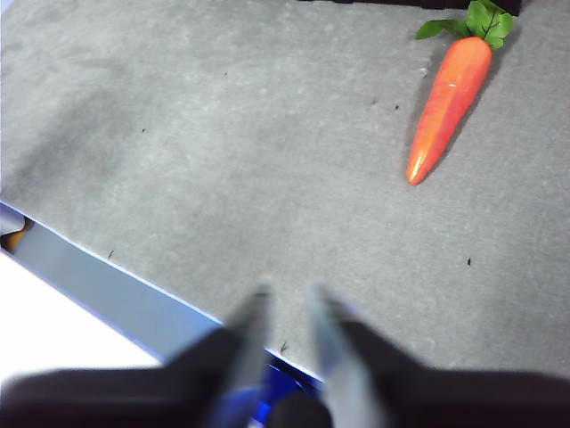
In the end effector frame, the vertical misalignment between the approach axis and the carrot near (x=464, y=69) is 2.4 in up.
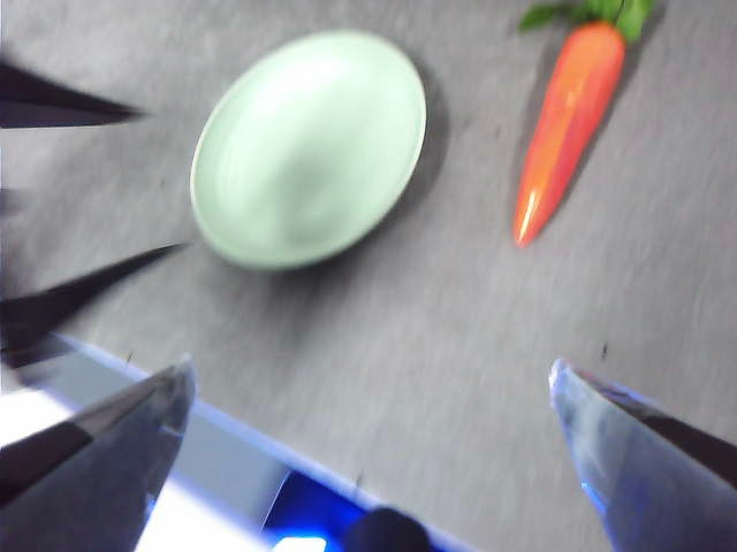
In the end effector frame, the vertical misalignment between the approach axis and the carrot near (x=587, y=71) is 2.9 in up.
